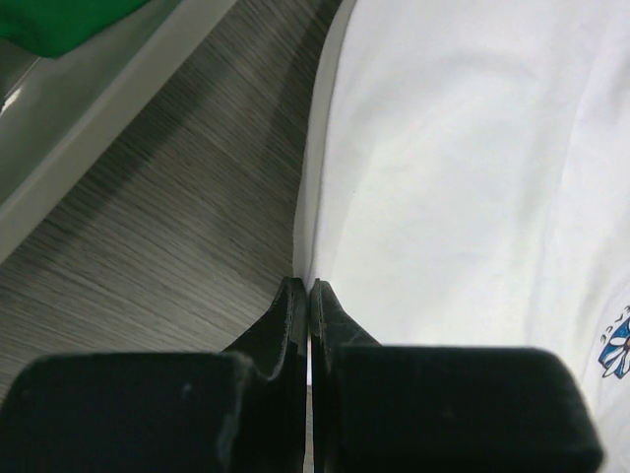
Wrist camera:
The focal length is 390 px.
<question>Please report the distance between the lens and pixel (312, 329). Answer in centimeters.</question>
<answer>Maybe 9.9 cm.</answer>
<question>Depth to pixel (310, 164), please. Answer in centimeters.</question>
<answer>That's 17.9 cm.</answer>
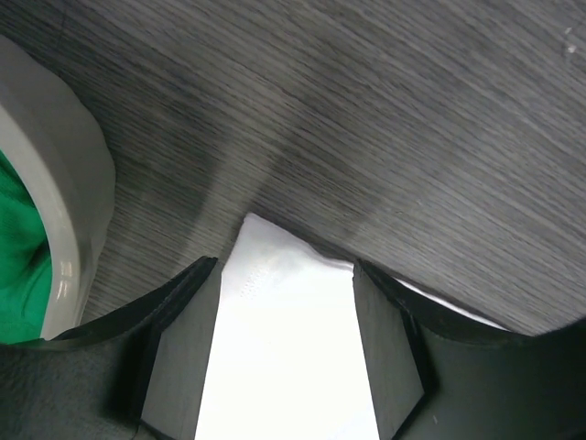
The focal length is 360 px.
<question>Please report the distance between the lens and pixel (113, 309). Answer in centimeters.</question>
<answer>Maybe 19.2 cm.</answer>
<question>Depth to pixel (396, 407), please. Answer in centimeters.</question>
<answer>That's 8.9 cm.</answer>
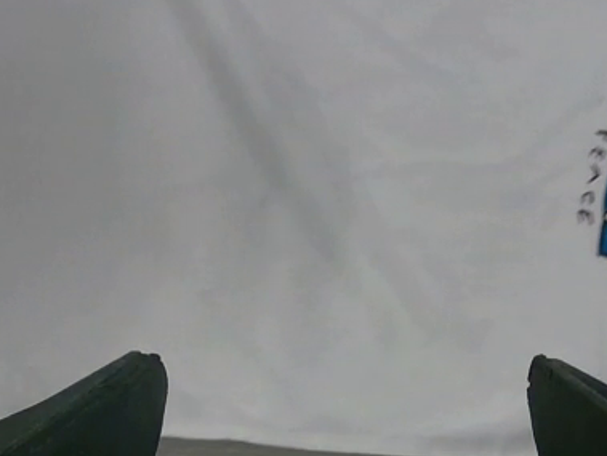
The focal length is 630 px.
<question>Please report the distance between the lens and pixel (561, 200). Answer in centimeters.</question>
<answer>Maybe 31.1 cm.</answer>
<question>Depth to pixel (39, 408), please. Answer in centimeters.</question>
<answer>That's 10.8 cm.</answer>
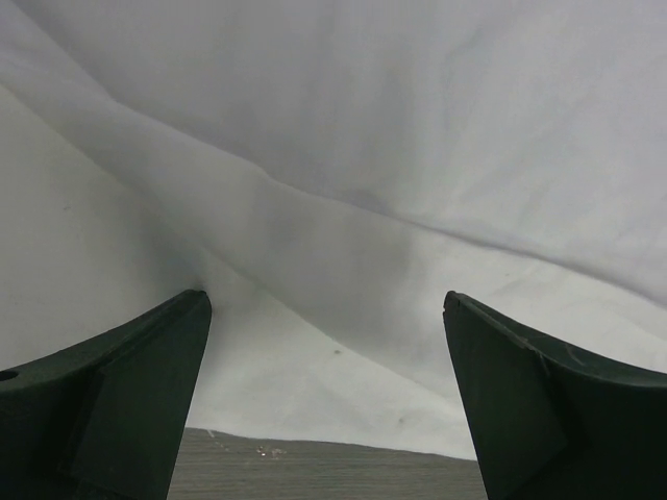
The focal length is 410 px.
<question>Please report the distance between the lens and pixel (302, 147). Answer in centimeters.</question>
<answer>Maybe 14.0 cm.</answer>
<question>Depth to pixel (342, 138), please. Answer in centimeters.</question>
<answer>That's 14.3 cm.</answer>
